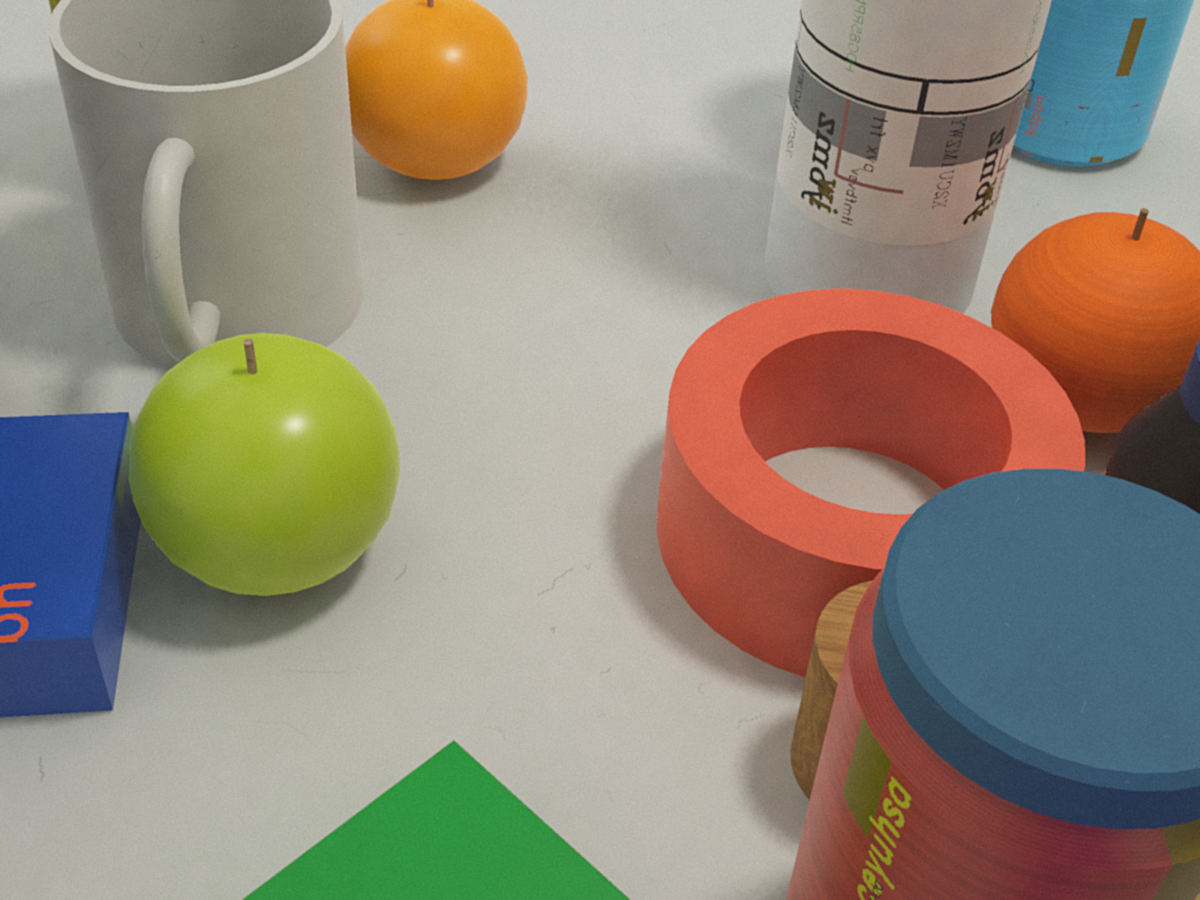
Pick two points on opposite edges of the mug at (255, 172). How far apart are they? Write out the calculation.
True span: about 8.2 cm
Edge pixels: (83, 187), (353, 165)
Span in the image = sqrt((353 - 83)^2 + (187 - 165)^2) = 271 px
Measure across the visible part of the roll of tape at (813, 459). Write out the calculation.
True span: about 12.2 cm
Edge pixels: (667, 569), (991, 328)
Span in the image = sqrt((991 - 667)^2 + (569 - 328)^2) = 404 px
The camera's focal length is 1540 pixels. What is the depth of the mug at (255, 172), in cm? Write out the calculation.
Distance from the camera = focal length * true span / span in the image = 1540 * 8.2 / 271 = 46.6 cm
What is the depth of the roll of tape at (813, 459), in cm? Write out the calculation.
Distance from the camera = focal length * true span / span in the image = 1540 * 12.2 / 404 = 46.5 cm
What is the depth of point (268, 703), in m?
0.409
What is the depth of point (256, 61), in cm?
51.5
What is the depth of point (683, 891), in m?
0.374
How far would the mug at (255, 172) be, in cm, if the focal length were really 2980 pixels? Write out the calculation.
Distance from the camera = focal length * true span / span in the image = 2980 * 8.2 / 271 = 90.2 cm
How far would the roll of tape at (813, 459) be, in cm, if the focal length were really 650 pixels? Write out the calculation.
Distance from the camera = focal length * true span / span in the image = 650 * 12.2 / 404 = 19.6 cm
